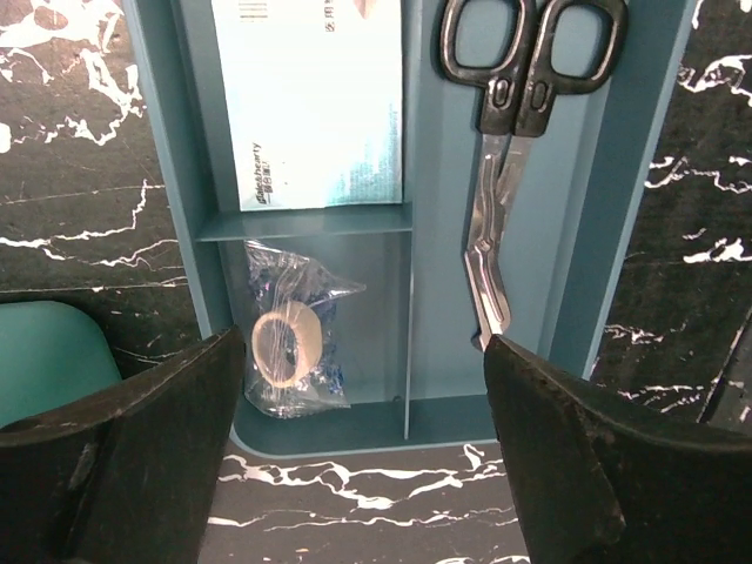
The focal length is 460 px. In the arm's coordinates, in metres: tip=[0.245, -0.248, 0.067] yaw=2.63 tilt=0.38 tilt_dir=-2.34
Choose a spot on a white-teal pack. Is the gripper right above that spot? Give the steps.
White-teal pack: pixel (311, 101)
Spot straight below the gripper: (352, 273)
Offset right in the picture ≈ -0.012 m
Offset up in the picture ≈ 0.068 m
Picture right, in the arm's axes = (cos(yaw), sin(yaw)) = (cos(2.63), sin(2.63)) = (-0.872, 0.490)
Picture up, in the arm's axes = (-sin(yaw), cos(yaw)) = (-0.490, -0.872)
Move = offset right · picture right + offset up · picture up = -0.012 · (-0.872, 0.490) + 0.068 · (-0.490, -0.872) = (-0.023, -0.065) m
Target = tip + move = (0.245, -0.248) + (-0.023, -0.065) = (0.222, -0.313) m
Length of the move = √((-0.023)² + (-0.065)²) = 0.069 m
Lined up (within 0.02 m)? 0.069 ≥ 0.02, so no
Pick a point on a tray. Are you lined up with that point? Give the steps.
Tray: pixel (442, 417)
Spot straight below the gripper: (352, 273)
Offset right in the picture ≈ 0.041 m
Offset up in the picture ≈ -0.073 m
Picture right, in the arm's axes = (cos(yaw), sin(yaw)) = (cos(2.63), sin(2.63)) = (-0.872, 0.490)
Picture up, in the arm's axes = (-sin(yaw), cos(yaw)) = (-0.490, -0.872)
Move = offset right · picture right + offset up · picture up = 0.041 · (-0.872, 0.490) + (-0.073) · (-0.490, -0.872) = (0.000, 0.084) m
Target = tip + move = (0.245, -0.248) + (0.000, 0.084) = (0.245, -0.164) m
Length of the move = √(0.000² + 0.084²) = 0.084 m
Lined up (within 0.02 m)? 0.084 ≥ 0.02, so no
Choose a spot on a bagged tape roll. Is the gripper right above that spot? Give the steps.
Bagged tape roll: pixel (288, 343)
Spot straight below the gripper: (352, 273)
Offset right in the picture ≈ -0.028 m
Offset up in the picture ≈ -0.026 m
Picture right, in the arm's axes = (cos(yaw), sin(yaw)) = (cos(2.63), sin(2.63)) = (-0.872, 0.490)
Picture up, in the arm's axes = (-sin(yaw), cos(yaw)) = (-0.490, -0.872)
Move = offset right · picture right + offset up · picture up = -0.028 · (-0.872, 0.490) + (-0.026) · (-0.490, -0.872) = (0.037, 0.009) m
Target = tip + move = (0.245, -0.248) + (0.037, 0.009) = (0.282, -0.239) m
Length of the move = √(0.037² + 0.009²) = 0.038 m
Lined up (within 0.02 m)? 0.038 ≥ 0.02, so no
